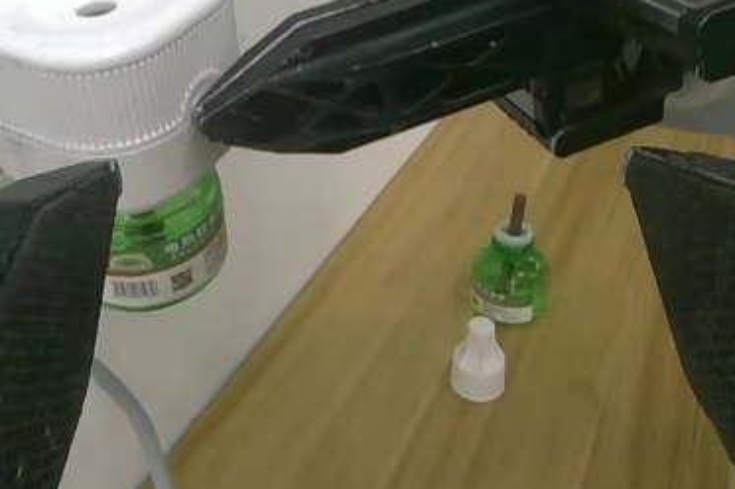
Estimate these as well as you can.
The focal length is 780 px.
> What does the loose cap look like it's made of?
It looks like white plastic.
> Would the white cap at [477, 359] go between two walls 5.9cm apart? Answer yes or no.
Yes
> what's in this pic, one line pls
A wrist or gripper camera view of a white device with a green bottle attached, plus a second green bottle and a white cap on a wood-grain surface.
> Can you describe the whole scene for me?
Black gripper parts come in from the sides and top of the frame, with one pointed black piece touching a white ribbed device that has a green bottle fitted underneath. On the wood-grain surface to the right, another small green bottle with a brown stick poking out of its neck stands near a white cap. A pale cable runs down at the lower left.
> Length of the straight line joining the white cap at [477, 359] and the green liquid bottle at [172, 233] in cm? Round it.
I'd say 26cm.
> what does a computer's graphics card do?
It renders images and video for the display and can speed up parallel computation.
